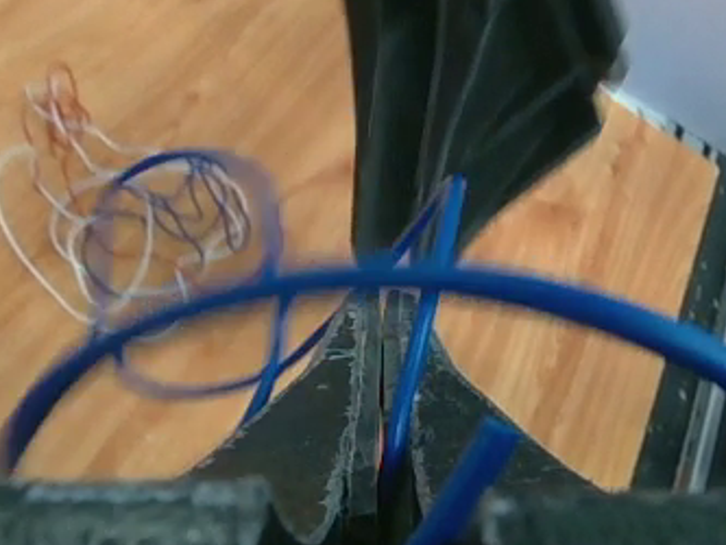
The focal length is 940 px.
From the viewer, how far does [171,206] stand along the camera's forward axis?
575mm

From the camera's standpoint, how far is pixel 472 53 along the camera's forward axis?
264mm

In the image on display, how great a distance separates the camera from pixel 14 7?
2.006 ft

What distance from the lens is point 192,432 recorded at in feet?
1.664

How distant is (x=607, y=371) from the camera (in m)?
0.633

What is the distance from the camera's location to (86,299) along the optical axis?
523mm

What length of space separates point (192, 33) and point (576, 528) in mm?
660

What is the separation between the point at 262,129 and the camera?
635 millimetres

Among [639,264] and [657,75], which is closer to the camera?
[639,264]

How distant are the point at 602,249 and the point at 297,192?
23.5cm

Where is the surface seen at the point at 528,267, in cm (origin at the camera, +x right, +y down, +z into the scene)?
(11.6, -0.4, 65.7)

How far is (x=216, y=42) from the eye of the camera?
660mm

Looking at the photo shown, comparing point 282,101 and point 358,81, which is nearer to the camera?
point 358,81

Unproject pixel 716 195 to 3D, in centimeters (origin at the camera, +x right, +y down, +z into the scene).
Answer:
(30.2, -6.6, 79.3)

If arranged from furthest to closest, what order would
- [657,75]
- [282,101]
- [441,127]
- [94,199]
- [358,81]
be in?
1. [657,75]
2. [282,101]
3. [94,199]
4. [358,81]
5. [441,127]

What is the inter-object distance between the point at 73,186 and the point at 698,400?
17.11 inches

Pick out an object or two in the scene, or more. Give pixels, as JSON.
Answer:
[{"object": "thin blue cable", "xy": [605, 301]}]

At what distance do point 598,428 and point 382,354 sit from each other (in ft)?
1.710
